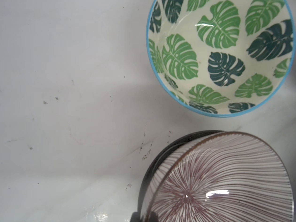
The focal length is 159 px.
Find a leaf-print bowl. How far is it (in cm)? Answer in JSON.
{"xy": [220, 53], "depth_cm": 17.4}
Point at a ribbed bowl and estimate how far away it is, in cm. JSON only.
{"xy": [221, 204], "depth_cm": 14.3}
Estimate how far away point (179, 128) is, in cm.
18.1
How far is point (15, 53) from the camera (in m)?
0.179
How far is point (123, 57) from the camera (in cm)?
18.2
